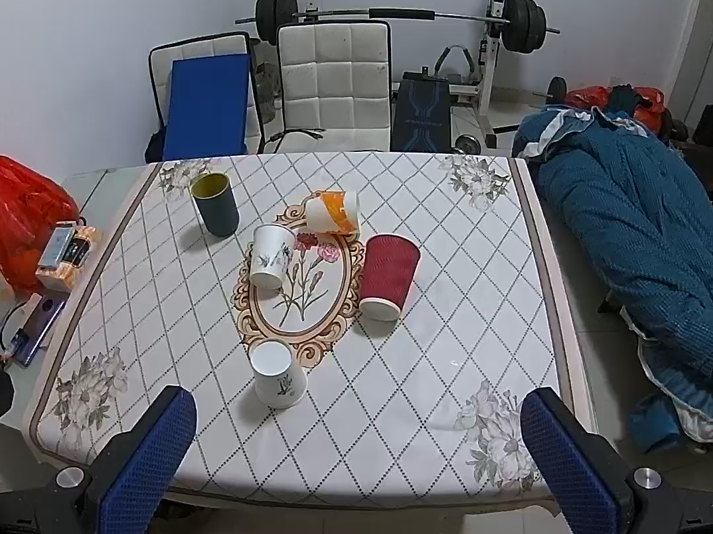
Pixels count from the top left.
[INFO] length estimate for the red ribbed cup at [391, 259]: 13 centimeters
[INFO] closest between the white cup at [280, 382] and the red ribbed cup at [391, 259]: the white cup
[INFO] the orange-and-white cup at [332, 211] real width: 9 centimeters
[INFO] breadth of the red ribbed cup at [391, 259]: 7 centimeters
